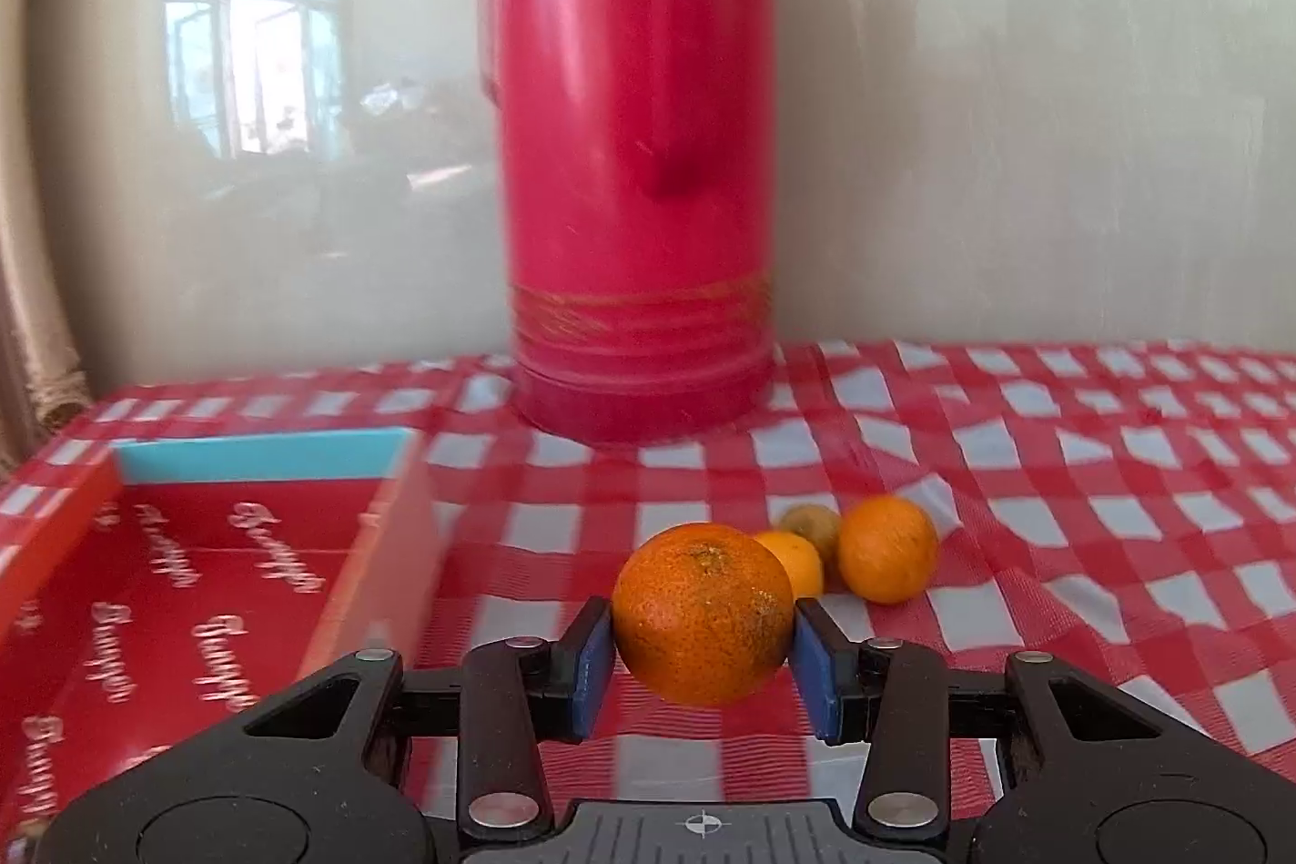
Measure the orange at 702,599 to the red-and-white checked cloth at 1187,521, straight line. Measure in inches. Number only.
Answer:
11.2
Hey, how wide's the orange at 702,599, in inches? Number only.
Answer:
1.4
